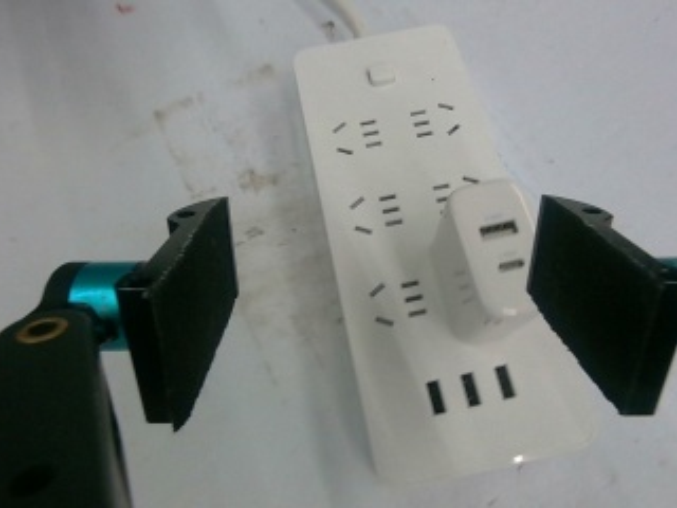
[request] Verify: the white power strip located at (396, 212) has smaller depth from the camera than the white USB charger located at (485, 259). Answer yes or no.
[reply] No.
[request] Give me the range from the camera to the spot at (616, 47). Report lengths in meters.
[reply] 0.269
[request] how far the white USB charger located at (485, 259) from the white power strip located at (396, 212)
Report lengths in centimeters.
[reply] 6.7
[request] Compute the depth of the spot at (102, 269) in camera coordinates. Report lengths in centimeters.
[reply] 8.5
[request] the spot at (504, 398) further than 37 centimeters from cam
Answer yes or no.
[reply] No.
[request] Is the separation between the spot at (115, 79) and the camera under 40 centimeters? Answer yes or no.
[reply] Yes.
